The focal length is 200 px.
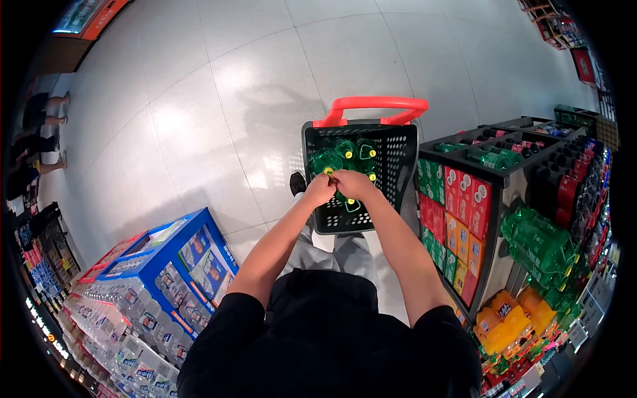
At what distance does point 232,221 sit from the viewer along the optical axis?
1333 mm

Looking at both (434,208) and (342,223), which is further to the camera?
(434,208)

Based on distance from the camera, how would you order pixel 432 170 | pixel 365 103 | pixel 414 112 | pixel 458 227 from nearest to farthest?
pixel 365 103 < pixel 414 112 < pixel 458 227 < pixel 432 170

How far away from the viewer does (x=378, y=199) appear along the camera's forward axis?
464 mm

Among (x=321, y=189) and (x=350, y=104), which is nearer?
(x=350, y=104)

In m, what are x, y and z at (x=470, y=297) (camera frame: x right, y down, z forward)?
(0.796, 0.530, 0.736)

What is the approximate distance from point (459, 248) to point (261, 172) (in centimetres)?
120.7

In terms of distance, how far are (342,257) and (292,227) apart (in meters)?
0.352

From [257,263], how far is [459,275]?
3.492 feet

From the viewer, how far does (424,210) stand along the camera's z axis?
1132 millimetres

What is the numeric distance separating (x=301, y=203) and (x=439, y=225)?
0.860m

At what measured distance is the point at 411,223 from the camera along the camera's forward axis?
139.6 cm

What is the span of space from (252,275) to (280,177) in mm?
965

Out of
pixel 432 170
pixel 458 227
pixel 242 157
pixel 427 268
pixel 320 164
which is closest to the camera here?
pixel 427 268

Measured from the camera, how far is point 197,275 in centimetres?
105.4

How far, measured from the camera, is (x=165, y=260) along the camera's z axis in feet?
2.505

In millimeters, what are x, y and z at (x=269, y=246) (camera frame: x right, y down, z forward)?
(-92, 97, 373)

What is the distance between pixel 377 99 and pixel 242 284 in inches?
17.44

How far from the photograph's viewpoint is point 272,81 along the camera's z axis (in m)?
1.049

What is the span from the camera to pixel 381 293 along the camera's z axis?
59.8 cm

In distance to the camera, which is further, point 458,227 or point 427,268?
point 458,227

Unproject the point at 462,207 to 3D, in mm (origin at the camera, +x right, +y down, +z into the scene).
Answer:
(619, 51, 708)

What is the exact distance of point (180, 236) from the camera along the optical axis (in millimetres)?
933
